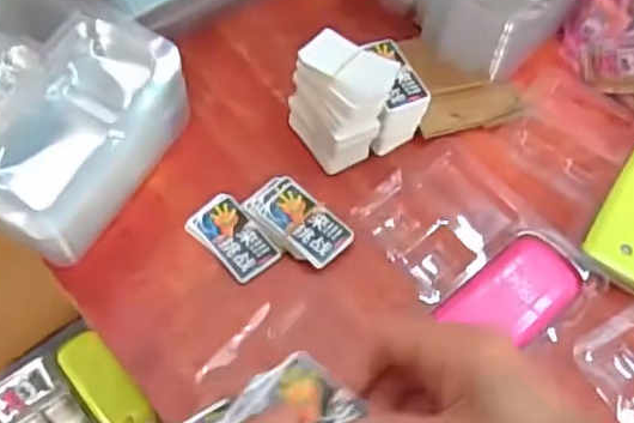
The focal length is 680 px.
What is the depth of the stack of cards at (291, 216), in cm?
40.4
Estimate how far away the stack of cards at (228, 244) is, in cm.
40.2
